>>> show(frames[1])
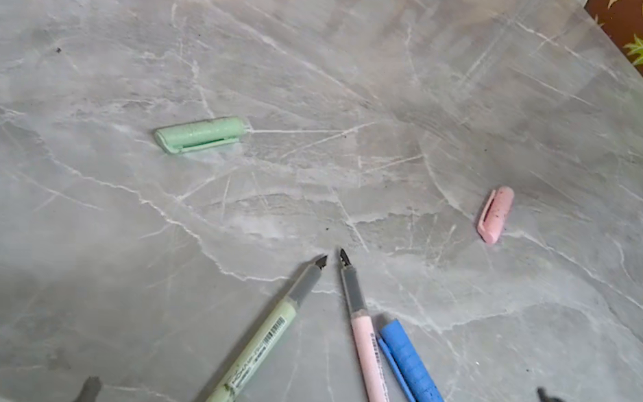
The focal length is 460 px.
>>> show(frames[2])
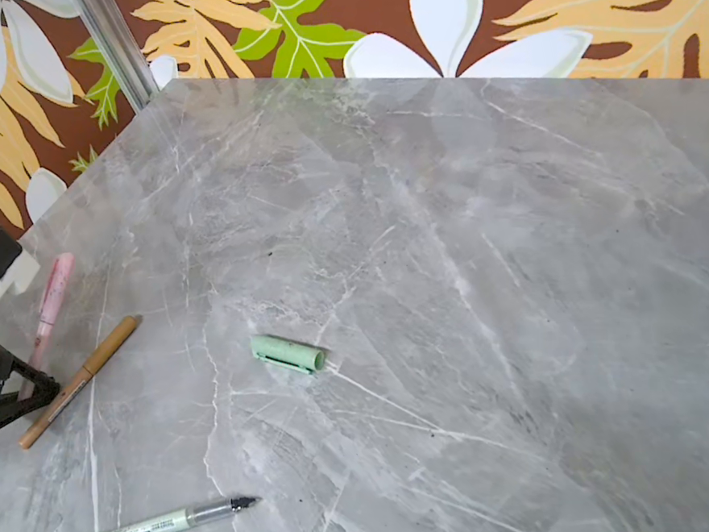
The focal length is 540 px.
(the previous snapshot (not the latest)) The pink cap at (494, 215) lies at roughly 0.366 m from the camera.
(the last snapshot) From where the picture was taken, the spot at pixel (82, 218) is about 0.607 m away.
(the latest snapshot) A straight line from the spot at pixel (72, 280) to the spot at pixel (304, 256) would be 0.269 m long.
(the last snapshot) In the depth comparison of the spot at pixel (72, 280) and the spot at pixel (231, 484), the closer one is the spot at pixel (231, 484).
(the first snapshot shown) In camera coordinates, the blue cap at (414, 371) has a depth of 0.274 m.
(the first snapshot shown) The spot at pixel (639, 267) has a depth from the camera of 0.423 m.
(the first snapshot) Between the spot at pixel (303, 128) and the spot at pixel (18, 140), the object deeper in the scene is the spot at pixel (303, 128).
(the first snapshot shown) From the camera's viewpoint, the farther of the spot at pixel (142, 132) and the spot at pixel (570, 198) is the spot at pixel (570, 198).
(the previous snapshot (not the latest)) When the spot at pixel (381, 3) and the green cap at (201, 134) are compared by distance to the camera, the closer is the green cap at (201, 134).
